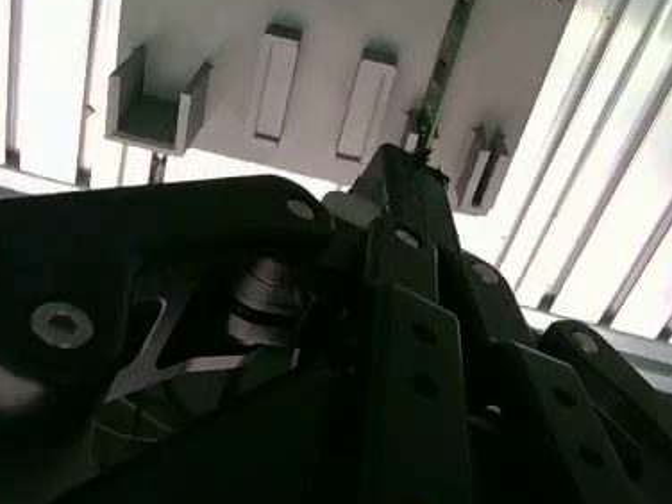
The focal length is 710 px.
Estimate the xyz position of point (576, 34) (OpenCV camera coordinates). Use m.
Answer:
(0.117, -0.106, 0.338)

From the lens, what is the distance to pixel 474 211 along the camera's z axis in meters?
0.366

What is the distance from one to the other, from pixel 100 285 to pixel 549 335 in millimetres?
74

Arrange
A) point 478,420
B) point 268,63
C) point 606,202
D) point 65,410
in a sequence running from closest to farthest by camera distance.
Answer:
point 65,410 → point 478,420 → point 268,63 → point 606,202

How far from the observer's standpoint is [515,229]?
1.314ft

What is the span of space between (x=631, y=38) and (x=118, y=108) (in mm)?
247

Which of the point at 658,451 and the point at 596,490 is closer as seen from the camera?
the point at 596,490

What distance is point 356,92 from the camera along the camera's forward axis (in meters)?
0.343

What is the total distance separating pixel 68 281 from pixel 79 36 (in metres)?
0.315

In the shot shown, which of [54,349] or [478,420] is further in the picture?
[478,420]

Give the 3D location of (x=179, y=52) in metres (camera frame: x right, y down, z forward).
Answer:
(-0.077, -0.099, 0.348)

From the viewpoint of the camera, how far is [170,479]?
68mm

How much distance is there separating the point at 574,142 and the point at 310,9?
0.154 m

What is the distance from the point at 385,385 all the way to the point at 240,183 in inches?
1.76

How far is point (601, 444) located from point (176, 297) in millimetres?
59

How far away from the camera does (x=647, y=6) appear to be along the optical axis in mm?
327

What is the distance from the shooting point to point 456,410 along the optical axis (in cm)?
8.3

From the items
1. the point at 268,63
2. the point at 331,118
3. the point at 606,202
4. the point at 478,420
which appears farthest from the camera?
the point at 606,202

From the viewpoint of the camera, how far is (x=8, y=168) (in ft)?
1.310

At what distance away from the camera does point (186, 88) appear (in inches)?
12.78

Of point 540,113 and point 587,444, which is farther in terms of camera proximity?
point 540,113

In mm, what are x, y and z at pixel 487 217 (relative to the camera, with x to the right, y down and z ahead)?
(85, -20, 397)

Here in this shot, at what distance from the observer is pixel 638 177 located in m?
0.377
